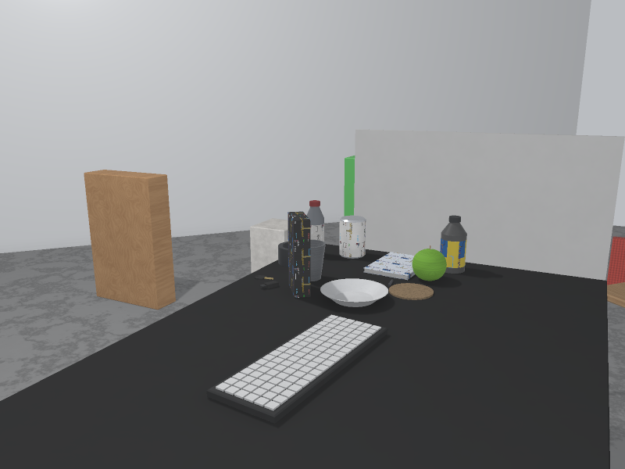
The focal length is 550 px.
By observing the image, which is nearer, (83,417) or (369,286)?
(83,417)

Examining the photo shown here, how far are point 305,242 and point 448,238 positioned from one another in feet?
1.329

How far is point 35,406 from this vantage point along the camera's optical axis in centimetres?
82.0

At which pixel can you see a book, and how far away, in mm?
[392,266], 1445 mm

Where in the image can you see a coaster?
(411, 291)

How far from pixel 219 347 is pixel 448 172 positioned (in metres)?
1.124

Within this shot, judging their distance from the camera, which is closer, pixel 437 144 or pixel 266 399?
pixel 266 399

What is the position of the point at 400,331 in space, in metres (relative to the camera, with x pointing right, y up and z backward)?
(0.172, -0.189, -1.076)

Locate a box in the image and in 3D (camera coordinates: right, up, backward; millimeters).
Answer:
[299,254], at (-29, -44, -1228)

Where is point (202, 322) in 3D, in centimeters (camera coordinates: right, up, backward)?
(-22.4, -17.9, -112.0)

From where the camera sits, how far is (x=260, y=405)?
0.792m

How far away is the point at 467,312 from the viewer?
3.830 ft

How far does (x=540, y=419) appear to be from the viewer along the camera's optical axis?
782 millimetres

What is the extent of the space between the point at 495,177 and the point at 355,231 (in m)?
0.564

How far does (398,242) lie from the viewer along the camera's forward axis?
1982mm

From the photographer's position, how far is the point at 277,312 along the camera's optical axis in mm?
1171

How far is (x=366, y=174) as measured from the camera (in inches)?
78.03

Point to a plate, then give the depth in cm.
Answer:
[354,291], 127.8 cm

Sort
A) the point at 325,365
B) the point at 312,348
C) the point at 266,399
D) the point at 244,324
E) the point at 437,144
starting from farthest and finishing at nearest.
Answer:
the point at 437,144 → the point at 244,324 → the point at 312,348 → the point at 325,365 → the point at 266,399

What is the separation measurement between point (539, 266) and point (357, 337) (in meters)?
1.011

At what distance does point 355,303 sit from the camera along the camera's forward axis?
1176 millimetres
